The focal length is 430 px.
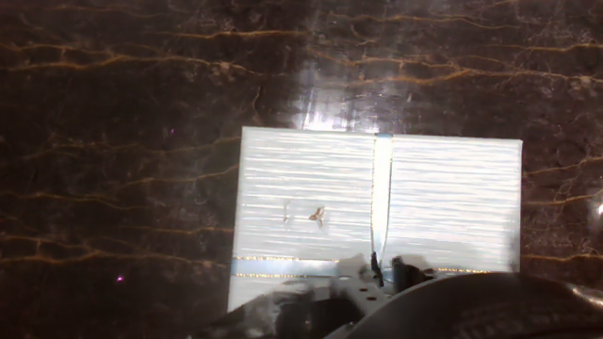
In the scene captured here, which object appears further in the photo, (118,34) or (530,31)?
(118,34)

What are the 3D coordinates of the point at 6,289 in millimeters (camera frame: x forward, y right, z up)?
(313, -222, -86)

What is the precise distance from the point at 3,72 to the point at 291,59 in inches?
8.88

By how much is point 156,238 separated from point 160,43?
147mm

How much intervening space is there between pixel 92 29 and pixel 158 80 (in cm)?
6.8

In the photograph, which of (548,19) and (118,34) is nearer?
(548,19)

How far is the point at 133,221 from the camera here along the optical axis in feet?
1.025

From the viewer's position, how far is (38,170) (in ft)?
1.053

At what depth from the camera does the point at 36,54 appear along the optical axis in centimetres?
33.1

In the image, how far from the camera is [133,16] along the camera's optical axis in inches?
12.95

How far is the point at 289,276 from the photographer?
0.868 feet

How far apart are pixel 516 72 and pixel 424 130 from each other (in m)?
0.077

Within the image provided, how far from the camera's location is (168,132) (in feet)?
1.041

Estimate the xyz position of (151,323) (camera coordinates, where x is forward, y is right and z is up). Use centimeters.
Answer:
(30.5, -11.2, -10.8)

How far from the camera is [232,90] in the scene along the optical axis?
318 mm

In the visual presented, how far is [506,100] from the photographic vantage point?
0.303 meters

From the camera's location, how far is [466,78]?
1.006ft

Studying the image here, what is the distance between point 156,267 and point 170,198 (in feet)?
0.167

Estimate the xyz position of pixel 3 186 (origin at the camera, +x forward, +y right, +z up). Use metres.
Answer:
(0.321, -0.229, -0.011)

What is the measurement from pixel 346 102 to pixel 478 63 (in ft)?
0.321
